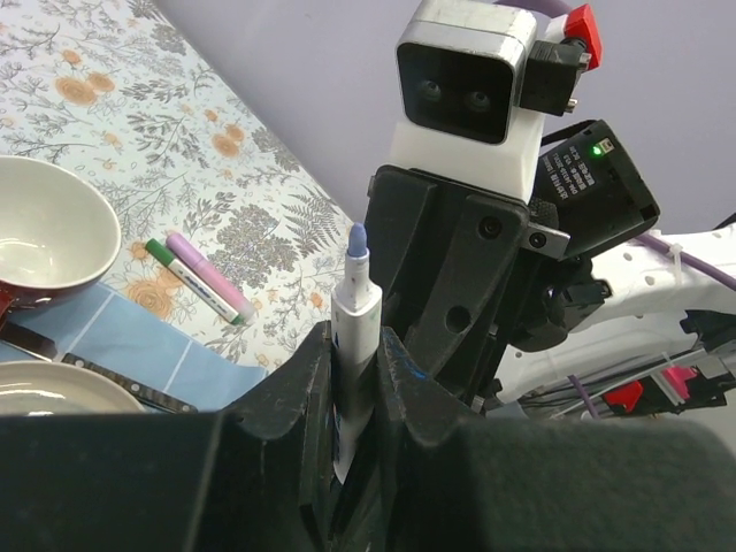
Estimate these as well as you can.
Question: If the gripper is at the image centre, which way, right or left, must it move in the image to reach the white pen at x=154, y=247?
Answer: left

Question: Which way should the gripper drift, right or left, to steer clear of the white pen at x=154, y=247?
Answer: right

